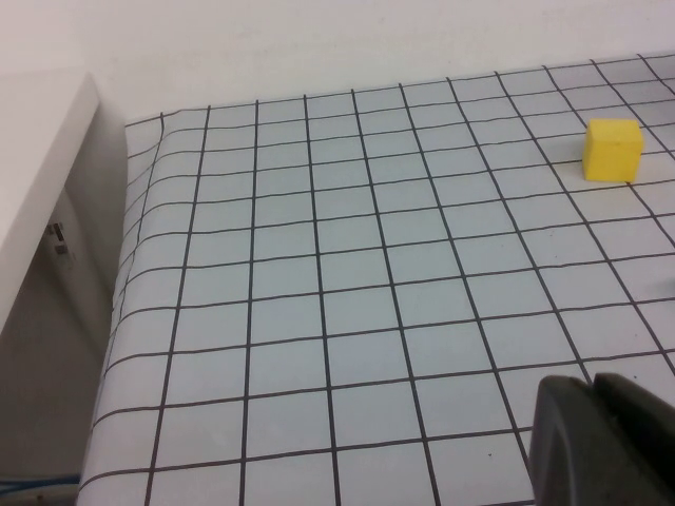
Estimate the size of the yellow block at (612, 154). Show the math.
Real size ≈ 5.3 cm
Edges: (611, 181), (614, 119)
Apparent size = √((614 - 611)² + (181 - 119)²) = 62 px
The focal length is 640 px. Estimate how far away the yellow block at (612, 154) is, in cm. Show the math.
Distance = focal length · real size / apparent size = 640 · 5.3 / 62 = 54.7 cm
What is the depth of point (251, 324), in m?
0.441
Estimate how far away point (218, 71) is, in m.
0.675
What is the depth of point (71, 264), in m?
0.737
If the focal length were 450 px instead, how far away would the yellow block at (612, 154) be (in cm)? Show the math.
Distance = focal length · real size / apparent size = 450 · 5.3 / 62 = 38.5 cm
